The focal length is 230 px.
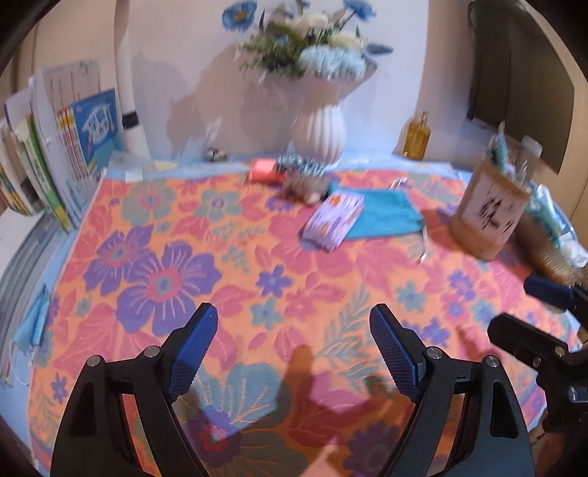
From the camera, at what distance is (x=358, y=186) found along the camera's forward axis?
0.338 meters

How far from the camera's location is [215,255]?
0.739 ft

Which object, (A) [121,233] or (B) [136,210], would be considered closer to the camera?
(A) [121,233]

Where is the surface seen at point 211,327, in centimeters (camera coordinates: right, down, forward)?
(-4.0, 4.1, 10.3)

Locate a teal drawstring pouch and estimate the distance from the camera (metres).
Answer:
(386,215), 0.279 metres

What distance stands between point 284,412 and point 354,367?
0.062 meters

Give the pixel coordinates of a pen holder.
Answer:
[489, 217]

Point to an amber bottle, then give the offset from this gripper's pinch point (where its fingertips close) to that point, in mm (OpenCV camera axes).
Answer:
(417, 138), offset (303, -292, 308)

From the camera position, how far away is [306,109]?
320mm

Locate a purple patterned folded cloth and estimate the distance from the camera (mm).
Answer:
[333,220], 235 mm

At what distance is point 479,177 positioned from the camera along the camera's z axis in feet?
0.653

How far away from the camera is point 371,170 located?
1.247 ft

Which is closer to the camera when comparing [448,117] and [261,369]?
[261,369]

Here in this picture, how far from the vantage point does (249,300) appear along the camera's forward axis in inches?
7.49

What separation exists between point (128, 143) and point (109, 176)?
0.072 metres

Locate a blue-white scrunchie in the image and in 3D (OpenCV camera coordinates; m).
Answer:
(300, 165), at (0.011, -0.108, 0.294)

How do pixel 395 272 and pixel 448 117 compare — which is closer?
pixel 395 272

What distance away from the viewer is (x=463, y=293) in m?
0.194

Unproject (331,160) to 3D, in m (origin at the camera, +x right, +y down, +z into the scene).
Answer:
(0.068, -0.146, 0.366)

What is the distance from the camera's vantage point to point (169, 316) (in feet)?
0.562

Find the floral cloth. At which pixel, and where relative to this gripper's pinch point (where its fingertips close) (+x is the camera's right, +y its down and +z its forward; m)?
(257,279), offset (-0.032, -0.003, 0.077)

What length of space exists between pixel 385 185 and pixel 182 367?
0.370 metres

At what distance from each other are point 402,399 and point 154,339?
0.203 meters
